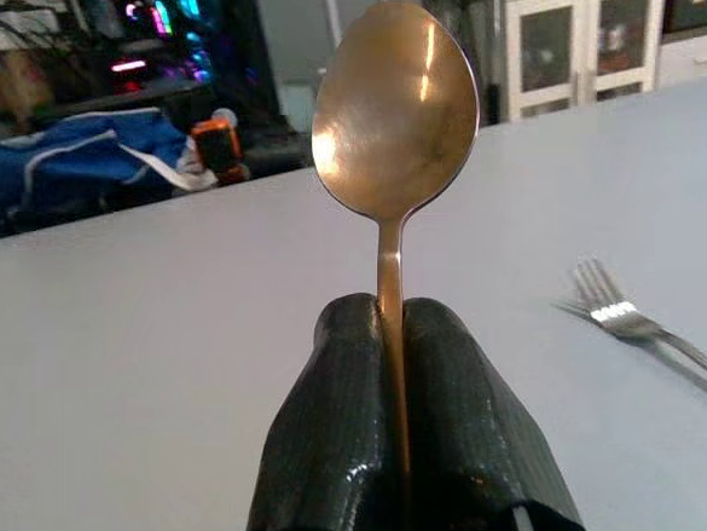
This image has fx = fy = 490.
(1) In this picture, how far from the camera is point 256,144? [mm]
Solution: Depth: 766 mm.
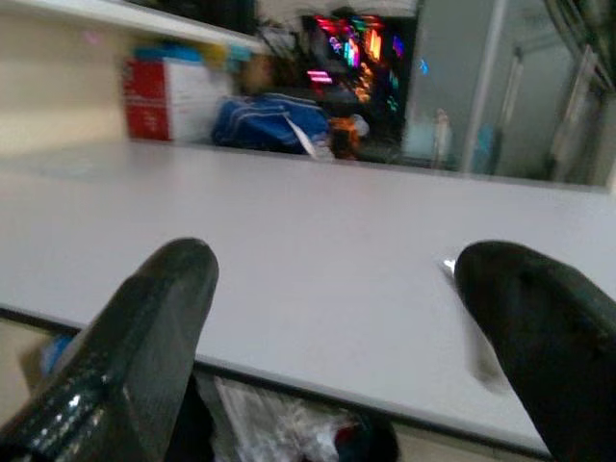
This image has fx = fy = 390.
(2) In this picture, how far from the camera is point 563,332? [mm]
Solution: Depth: 69 mm.
